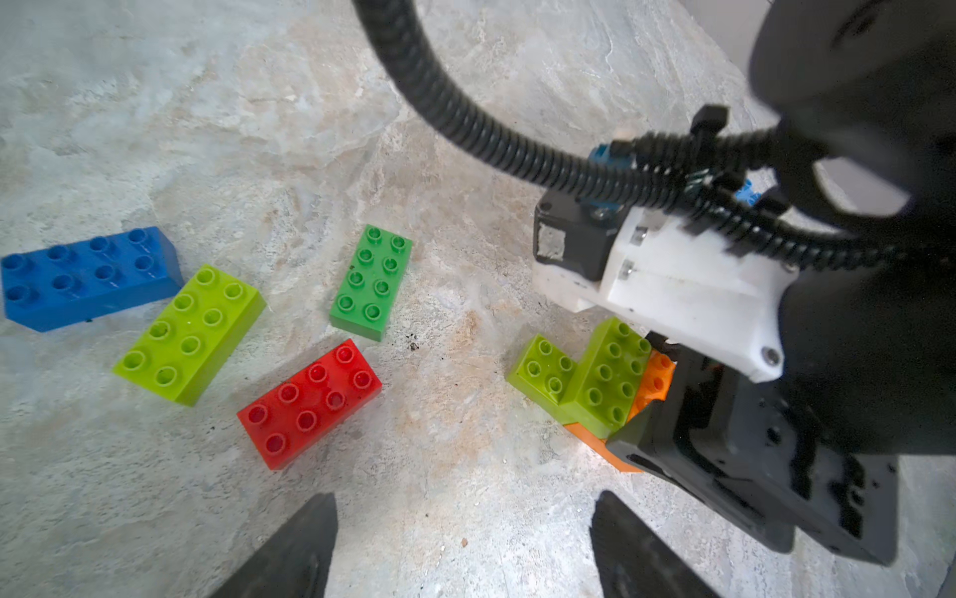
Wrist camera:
**What's the overall length of the green brick at <371, 282> (metres)?**
I'd guess 0.065 metres.

**Which would the camera see as farther away: the green brick at <371, 282> or the red brick at <310, 403>?**
The green brick is the more distant one.

**Looking at the picture, what's the actual width of the green brick at <371, 282> (metres)?**
Best guess: 0.030 metres.

**Kindly provide the distance between the lime brick at <187, 334> and the green brick at <371, 282>. In metres, please.**
They're about 0.092 metres apart.

**How far does the blue brick at <86, 276> lie from the point of view of this shot (metres)?**
Maybe 0.165 metres.

